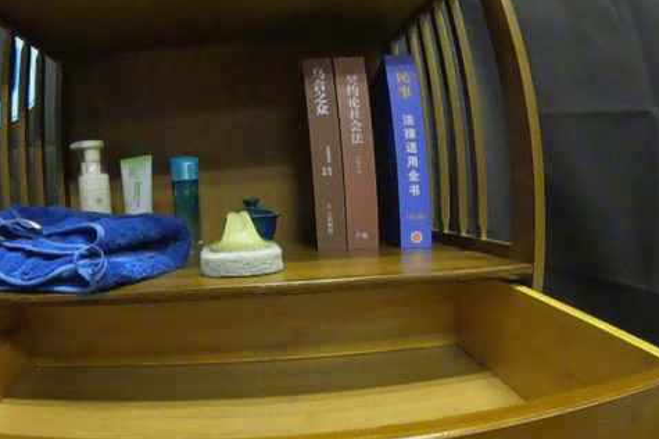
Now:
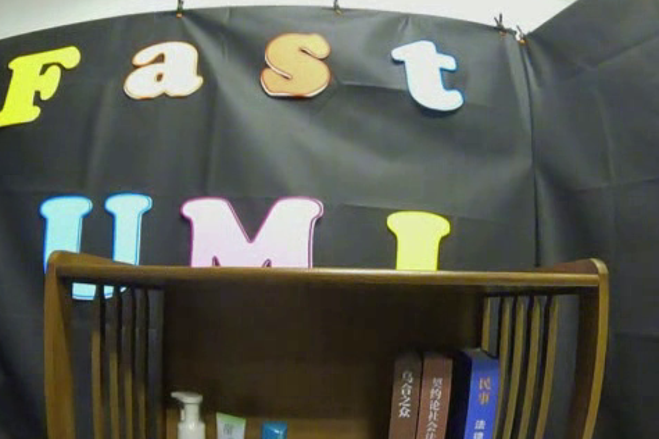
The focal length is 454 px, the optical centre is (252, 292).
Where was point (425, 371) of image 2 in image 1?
[336, 68]
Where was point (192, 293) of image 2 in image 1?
[91, 63]
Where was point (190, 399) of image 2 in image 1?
[90, 144]
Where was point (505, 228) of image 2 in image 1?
hidden
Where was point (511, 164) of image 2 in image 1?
out of view
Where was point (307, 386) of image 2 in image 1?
[216, 143]
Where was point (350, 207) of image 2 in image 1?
hidden
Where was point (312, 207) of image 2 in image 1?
hidden
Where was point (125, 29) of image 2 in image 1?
out of view
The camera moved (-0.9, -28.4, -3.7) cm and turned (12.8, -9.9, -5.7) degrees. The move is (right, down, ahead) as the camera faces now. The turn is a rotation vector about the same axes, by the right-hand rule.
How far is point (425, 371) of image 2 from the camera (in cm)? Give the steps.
Match in image 1: (336, 68)
Lens distortion: too large to triangulate
Depth by eye ≈ 54.1 cm
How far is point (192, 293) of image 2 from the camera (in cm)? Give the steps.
Match in image 1: (91, 63)
Lens distortion: too large to triangulate
Depth by eye ≈ 77.0 cm
